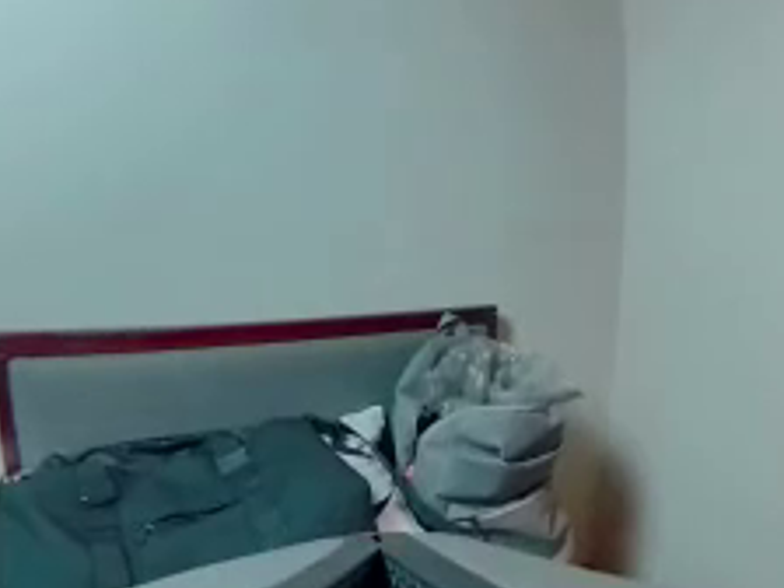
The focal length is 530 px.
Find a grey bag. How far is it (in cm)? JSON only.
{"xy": [474, 404], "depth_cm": 78.4}
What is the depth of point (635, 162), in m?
1.235
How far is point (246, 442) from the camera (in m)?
0.755
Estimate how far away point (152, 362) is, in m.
0.763
